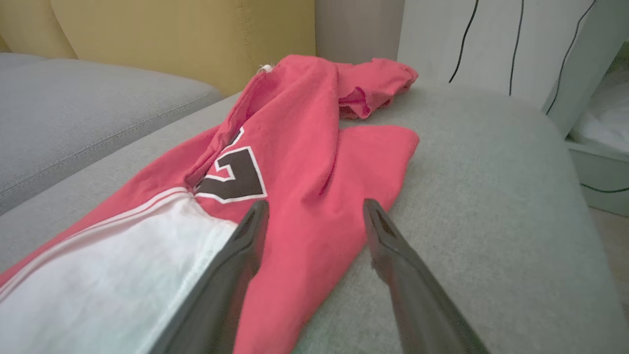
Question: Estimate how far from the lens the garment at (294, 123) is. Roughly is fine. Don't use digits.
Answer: eight inches

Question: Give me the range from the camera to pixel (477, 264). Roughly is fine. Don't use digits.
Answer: six inches

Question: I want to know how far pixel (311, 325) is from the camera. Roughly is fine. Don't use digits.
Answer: five inches

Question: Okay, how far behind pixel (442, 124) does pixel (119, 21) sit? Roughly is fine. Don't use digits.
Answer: eighteen inches

